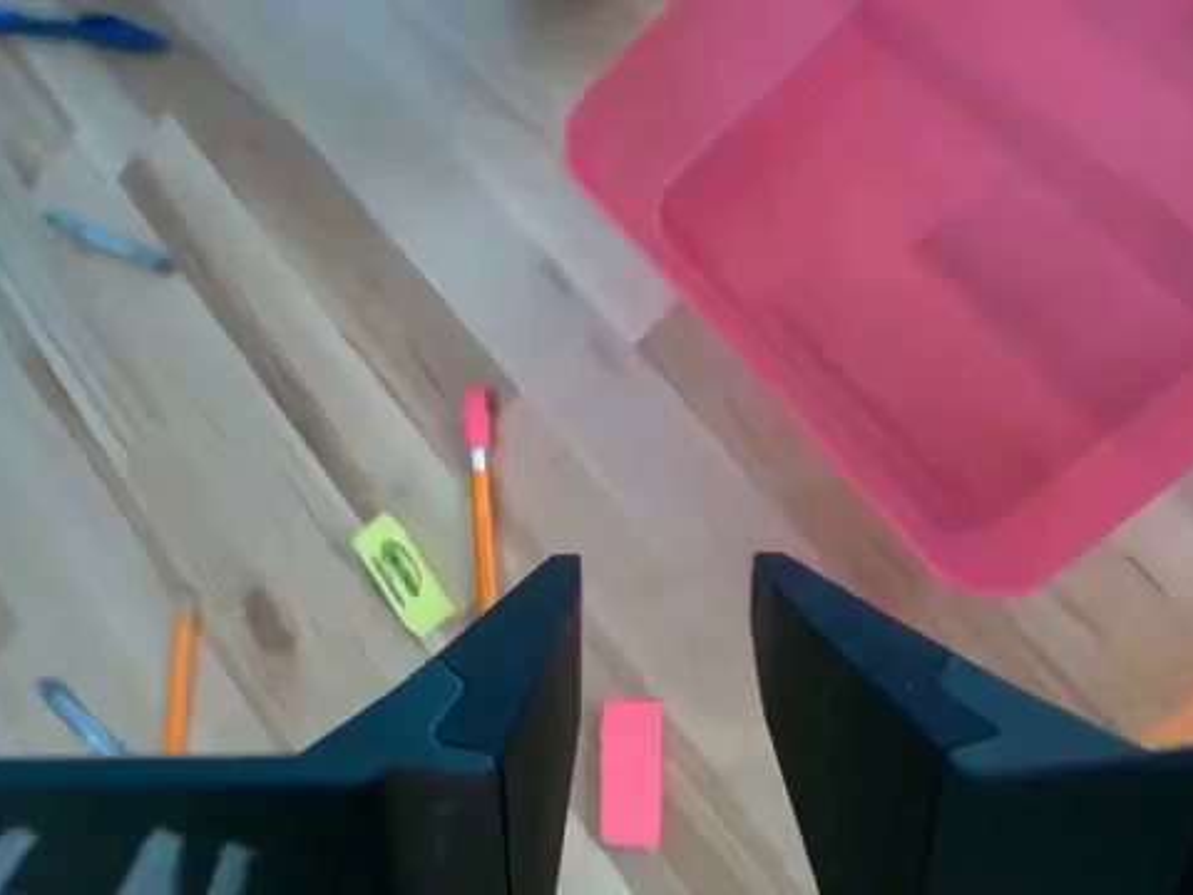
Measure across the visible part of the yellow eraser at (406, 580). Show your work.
True span ≈ 5.4 cm
Edges: (366, 522), (439, 629)
Apparent span = sqrt((439 - 366)^2 + (629 - 522)^2) = 130 px
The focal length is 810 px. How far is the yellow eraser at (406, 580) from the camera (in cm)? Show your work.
Depth = focal length * true span / apparent span = 810 * 5.4 / 130 = 33.6 cm
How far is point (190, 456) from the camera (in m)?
0.369
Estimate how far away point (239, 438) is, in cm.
36.0
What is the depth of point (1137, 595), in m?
0.249
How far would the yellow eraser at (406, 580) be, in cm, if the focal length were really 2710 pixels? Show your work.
Depth = focal length * true span / apparent span = 2710 * 5.4 / 130 = 112.6 cm
